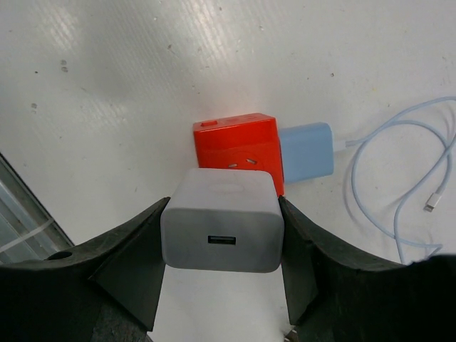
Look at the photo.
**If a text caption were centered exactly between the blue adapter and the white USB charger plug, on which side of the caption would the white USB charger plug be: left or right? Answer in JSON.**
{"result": "left"}

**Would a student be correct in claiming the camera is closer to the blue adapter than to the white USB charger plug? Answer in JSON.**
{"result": "no"}

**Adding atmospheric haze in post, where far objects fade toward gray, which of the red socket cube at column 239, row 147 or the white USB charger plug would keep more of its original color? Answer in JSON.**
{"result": "the white USB charger plug"}

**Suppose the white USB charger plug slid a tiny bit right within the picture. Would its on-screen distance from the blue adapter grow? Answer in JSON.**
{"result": "no"}

